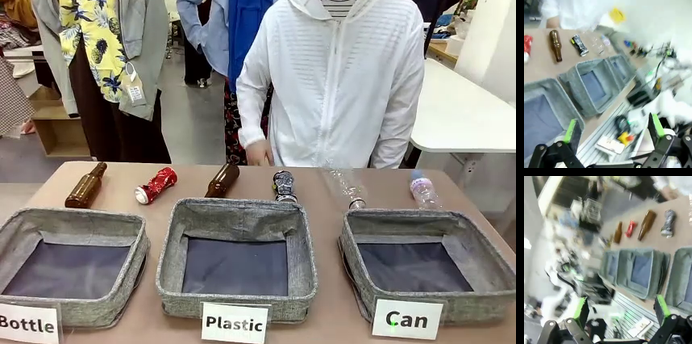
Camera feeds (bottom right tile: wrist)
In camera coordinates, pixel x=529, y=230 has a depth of 12 feet.
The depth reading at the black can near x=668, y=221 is 2 feet.
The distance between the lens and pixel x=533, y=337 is 9 feet.
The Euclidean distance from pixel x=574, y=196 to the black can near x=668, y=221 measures 19 feet.
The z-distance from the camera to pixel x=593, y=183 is 15 feet.
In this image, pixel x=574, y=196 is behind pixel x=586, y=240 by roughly 9 feet.
